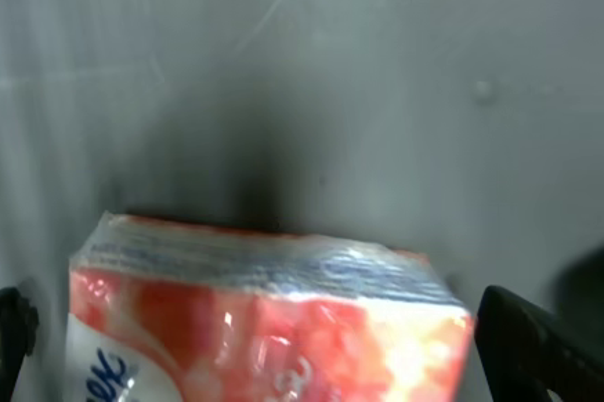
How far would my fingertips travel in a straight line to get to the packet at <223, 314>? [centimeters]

1.0

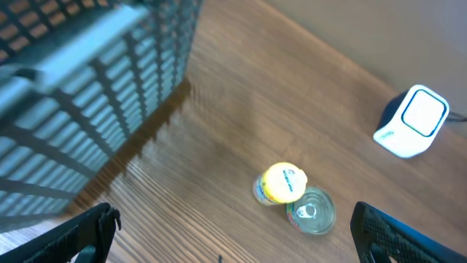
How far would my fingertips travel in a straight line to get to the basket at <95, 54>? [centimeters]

13.1

